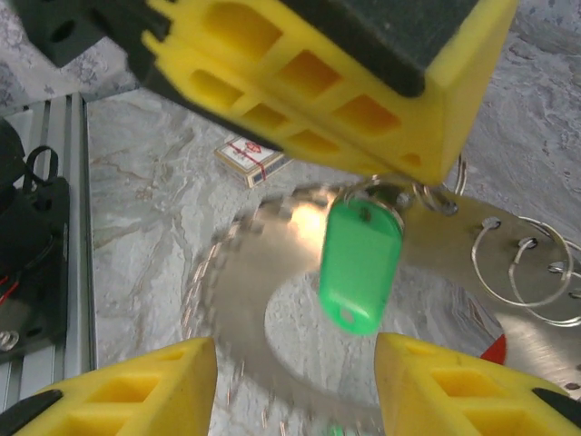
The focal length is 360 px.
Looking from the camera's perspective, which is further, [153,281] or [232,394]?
[153,281]

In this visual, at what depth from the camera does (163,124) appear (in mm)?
450

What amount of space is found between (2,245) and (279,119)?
30.3cm

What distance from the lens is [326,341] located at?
9.74 inches

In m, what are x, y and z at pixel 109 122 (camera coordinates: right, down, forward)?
(-0.242, -0.127, 0.466)

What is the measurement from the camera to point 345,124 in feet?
0.207

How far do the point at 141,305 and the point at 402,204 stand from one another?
250 millimetres

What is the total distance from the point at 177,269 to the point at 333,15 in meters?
0.285

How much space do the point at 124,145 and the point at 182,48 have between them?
0.419 metres

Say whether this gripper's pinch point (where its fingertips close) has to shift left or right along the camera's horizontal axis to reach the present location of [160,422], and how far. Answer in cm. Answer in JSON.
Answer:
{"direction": "left", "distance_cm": 2.3}

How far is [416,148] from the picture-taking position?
0.063m

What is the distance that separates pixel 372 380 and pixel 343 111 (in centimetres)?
21.2

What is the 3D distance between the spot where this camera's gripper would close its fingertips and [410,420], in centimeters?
3.4

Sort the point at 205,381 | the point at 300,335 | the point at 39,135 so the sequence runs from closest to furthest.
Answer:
the point at 205,381
the point at 300,335
the point at 39,135

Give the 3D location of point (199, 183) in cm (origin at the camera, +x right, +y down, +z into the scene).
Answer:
(-9.6, -3.7, 37.0)

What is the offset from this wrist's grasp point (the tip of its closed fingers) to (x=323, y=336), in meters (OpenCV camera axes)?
(0.021, 0.048, 0.157)

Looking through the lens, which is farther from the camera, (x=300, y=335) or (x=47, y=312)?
(x=47, y=312)

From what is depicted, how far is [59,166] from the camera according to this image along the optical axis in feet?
1.345

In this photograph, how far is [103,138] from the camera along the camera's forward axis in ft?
1.447

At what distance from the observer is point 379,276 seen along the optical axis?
97mm

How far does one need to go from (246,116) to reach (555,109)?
46.6 cm

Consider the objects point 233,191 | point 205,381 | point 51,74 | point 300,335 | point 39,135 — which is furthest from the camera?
point 51,74

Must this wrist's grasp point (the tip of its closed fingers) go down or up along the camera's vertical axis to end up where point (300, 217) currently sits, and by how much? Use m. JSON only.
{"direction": "up", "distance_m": 0.036}

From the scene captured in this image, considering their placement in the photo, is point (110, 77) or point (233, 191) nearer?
point (233, 191)

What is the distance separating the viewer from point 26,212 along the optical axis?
0.289 m

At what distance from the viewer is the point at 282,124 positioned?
0.237 ft

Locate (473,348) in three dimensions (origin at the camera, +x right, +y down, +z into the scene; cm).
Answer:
(12.2, 8.7, 23.6)
